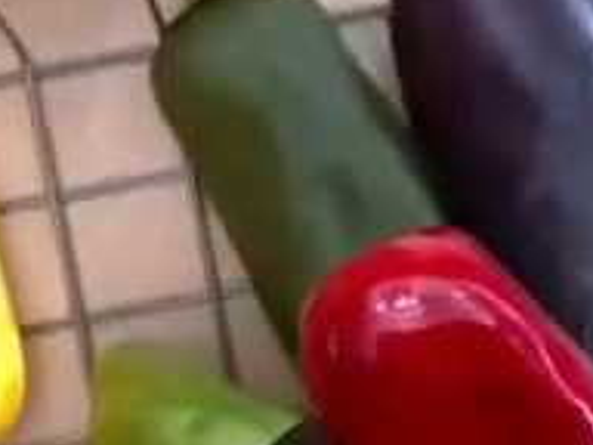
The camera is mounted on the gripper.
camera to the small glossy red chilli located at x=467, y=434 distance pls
~3.3 inches
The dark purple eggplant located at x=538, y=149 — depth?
~6.8 inches
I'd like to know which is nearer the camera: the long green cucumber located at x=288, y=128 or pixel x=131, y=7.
the long green cucumber located at x=288, y=128
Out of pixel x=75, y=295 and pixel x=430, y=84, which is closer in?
pixel x=430, y=84
